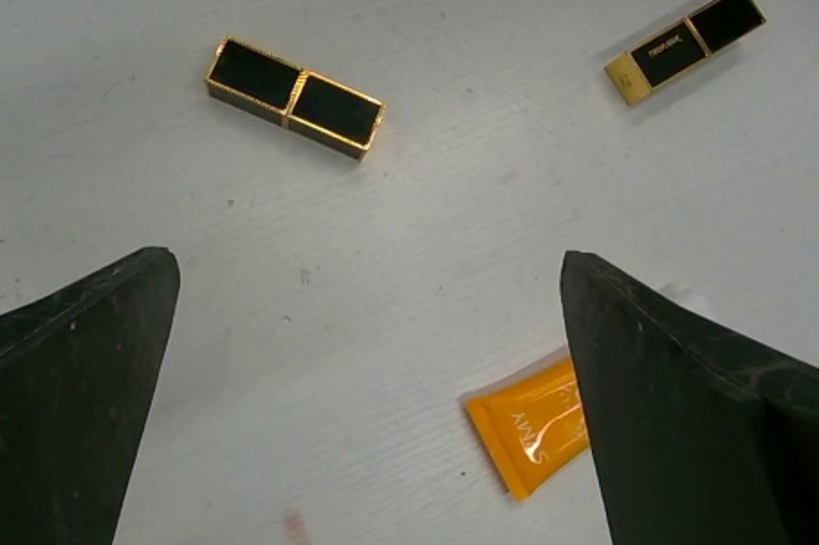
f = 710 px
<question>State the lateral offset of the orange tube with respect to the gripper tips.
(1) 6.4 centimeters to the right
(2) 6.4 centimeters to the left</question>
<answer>(1) 6.4 centimeters to the right</answer>
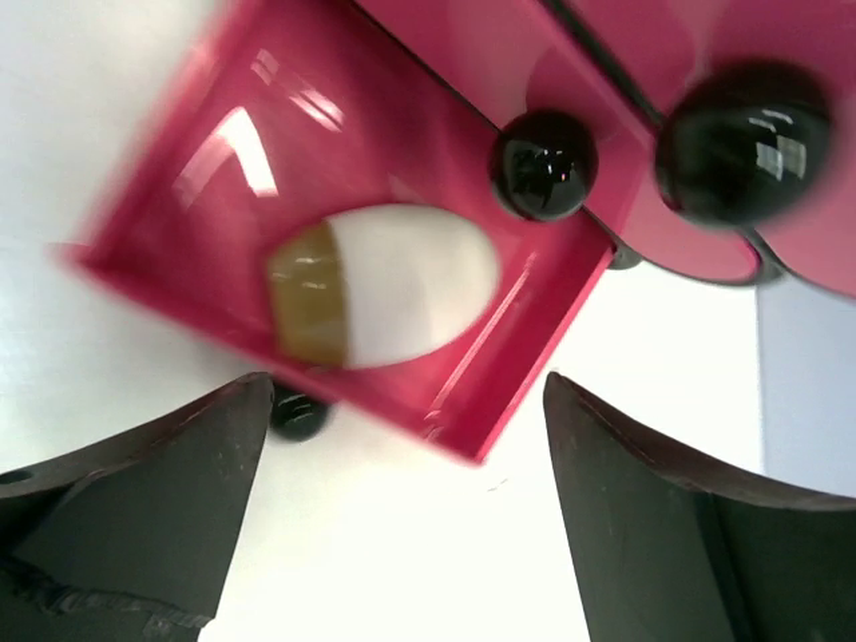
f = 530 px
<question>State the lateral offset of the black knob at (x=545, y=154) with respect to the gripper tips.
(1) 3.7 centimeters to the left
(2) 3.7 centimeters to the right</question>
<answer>(2) 3.7 centimeters to the right</answer>
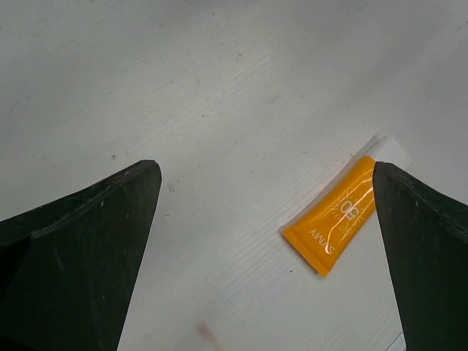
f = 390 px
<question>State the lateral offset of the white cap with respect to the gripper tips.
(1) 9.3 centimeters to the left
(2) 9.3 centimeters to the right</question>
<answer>(2) 9.3 centimeters to the right</answer>
